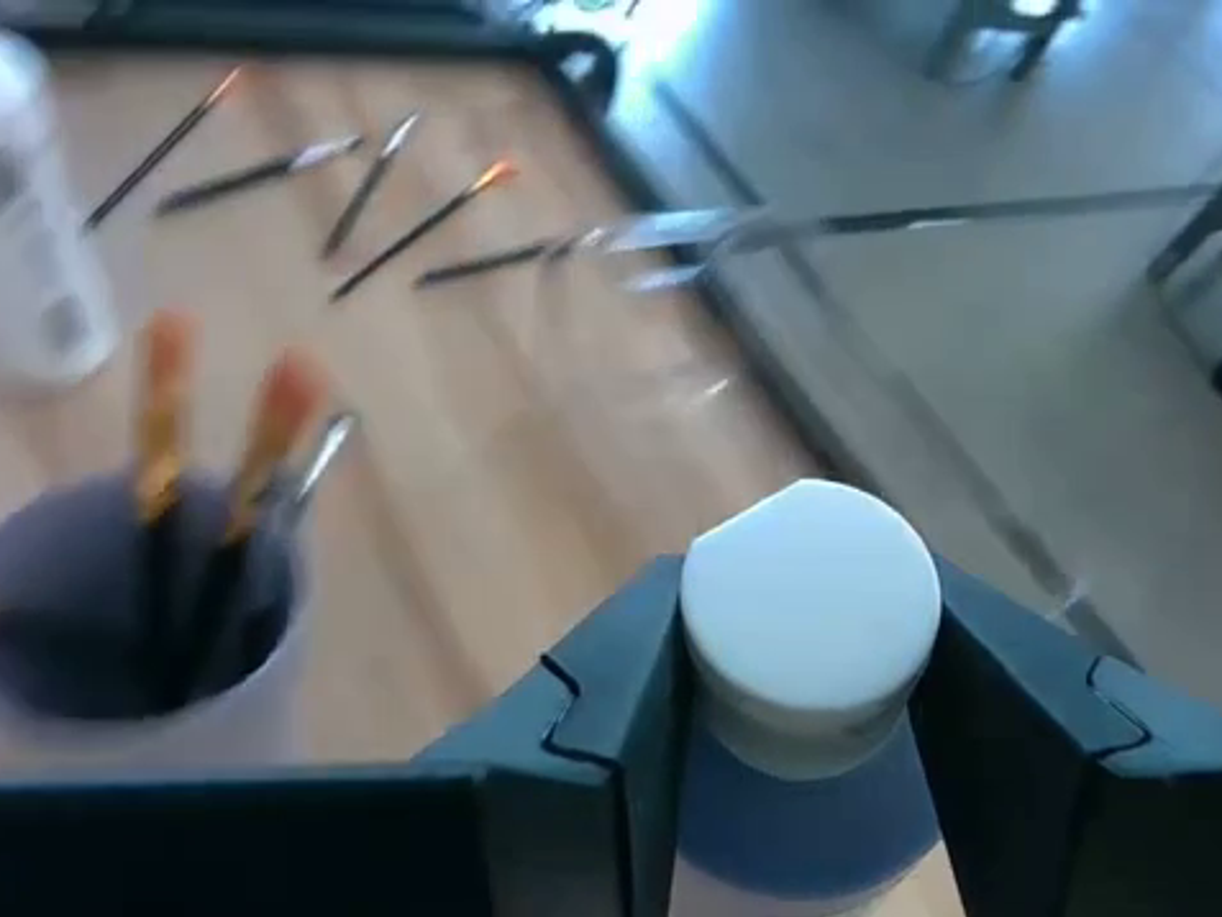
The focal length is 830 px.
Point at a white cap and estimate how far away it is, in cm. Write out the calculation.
Position in the image: (808, 577)
Endpoints: (787, 488), (846, 769)
Apparent size = sqrt((846 - 787)^2 + (769 - 488)^2) = 287 px
Physical size ≈ 3.2 cm
Depth = focal length * physical size / apparent size = 830 * 3.2 / 287 = 9.3 cm
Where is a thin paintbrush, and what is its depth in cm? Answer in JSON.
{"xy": [290, 393], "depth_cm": 20.4}
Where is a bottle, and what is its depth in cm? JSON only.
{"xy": [1, 234], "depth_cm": 29.7}
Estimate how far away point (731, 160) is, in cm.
229.3
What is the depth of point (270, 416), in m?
0.21
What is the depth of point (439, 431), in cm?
41.7
